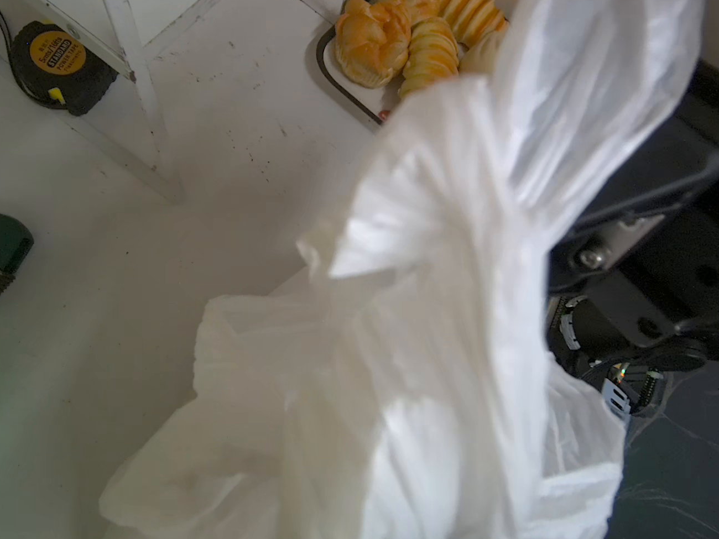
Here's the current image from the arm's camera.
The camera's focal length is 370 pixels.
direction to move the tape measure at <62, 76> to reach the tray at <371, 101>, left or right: right
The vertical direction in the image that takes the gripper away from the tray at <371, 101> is down.
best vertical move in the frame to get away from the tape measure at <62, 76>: down
